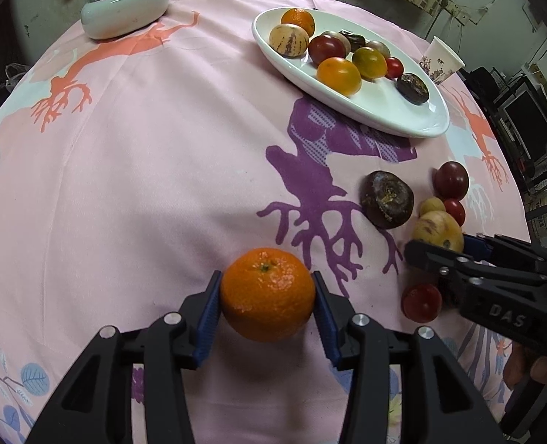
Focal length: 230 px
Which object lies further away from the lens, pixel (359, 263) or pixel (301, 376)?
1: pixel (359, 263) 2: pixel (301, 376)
1
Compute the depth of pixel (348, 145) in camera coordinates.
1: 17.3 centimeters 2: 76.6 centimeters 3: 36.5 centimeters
1
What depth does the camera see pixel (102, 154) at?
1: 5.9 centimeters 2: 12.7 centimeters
2
